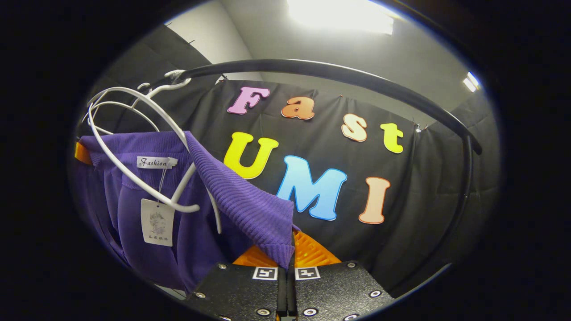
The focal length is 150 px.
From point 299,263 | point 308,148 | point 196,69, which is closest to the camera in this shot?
point 299,263

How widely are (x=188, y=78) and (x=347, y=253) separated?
0.929m

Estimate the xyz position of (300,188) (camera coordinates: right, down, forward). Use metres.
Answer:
(0.070, 0.139, 0.698)

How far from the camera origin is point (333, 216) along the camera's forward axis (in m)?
0.636

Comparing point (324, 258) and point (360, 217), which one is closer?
point (324, 258)

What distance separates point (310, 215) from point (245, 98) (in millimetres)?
1041

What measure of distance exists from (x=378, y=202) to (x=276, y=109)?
3.018ft

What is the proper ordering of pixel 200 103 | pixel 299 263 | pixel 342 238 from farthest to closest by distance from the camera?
1. pixel 200 103
2. pixel 342 238
3. pixel 299 263

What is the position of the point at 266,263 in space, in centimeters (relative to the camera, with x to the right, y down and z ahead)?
(-1.3, 7.5, 7.3)

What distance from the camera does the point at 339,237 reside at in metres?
0.596

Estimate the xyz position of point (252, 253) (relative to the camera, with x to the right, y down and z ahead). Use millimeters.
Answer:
(-25, 75, 84)

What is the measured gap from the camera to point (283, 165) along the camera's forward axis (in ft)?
2.484

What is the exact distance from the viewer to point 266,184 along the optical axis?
72.5 centimetres

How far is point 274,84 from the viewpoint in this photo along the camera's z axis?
3.447 feet

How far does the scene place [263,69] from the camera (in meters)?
0.116

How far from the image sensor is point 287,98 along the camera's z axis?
963 millimetres

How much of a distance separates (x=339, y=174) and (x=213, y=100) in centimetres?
120.8

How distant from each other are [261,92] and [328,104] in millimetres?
541

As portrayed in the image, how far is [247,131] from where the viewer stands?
875 millimetres

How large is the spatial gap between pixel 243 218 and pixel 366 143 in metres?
0.859

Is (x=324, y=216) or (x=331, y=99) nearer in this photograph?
(x=324, y=216)

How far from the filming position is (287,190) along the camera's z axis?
70.1 centimetres
